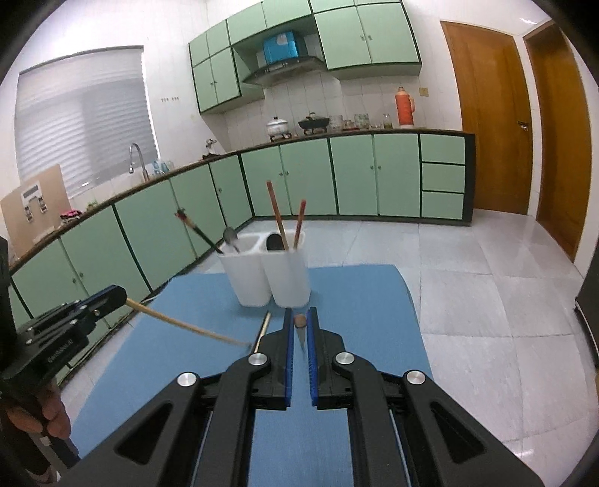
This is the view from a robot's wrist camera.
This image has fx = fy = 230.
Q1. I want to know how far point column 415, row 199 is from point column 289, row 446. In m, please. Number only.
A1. 1.89

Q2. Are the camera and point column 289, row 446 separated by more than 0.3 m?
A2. No

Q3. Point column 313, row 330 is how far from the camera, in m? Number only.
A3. 0.10

